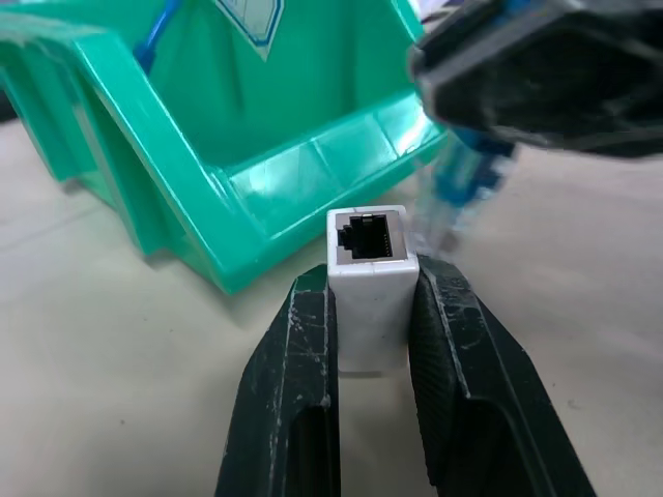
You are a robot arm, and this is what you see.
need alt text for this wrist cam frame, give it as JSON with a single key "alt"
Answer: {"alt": "Black gripper fingers holding a small white network coupler with its socket facing up, in front of a green plastic bin"}
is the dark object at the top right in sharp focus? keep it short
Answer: No, it's blurry
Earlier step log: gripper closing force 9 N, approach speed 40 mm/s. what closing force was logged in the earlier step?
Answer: The logged closing force was 9 N.
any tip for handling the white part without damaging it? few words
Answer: Grip its sides, keep the socket clear
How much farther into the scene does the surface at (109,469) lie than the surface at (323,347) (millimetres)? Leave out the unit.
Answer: 21
